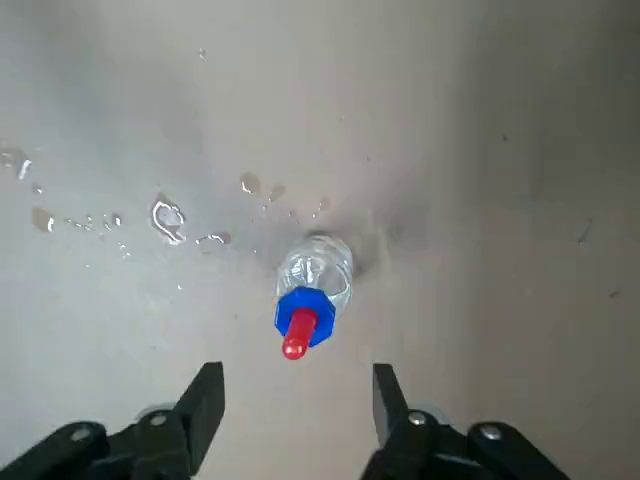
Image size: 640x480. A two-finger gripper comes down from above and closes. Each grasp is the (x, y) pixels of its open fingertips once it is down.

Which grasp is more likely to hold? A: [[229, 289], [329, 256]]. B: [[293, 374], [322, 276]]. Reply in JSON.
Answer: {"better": "B", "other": "misses"}

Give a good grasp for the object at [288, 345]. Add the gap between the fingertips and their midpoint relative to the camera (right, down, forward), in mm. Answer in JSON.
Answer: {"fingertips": [[264, 303], [336, 328]], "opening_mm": 44, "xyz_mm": [-12, 43, 223]}

